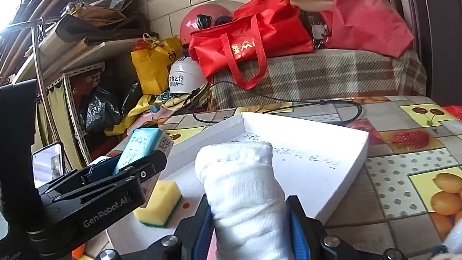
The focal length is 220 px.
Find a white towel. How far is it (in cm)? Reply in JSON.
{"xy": [235, 173], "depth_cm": 10.5}
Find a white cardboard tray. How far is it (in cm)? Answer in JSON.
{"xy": [319, 159], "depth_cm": 29.2}
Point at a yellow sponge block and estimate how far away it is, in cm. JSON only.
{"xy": [165, 194], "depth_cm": 23.4}
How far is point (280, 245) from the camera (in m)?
0.089
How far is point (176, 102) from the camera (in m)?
0.818
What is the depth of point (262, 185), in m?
0.101
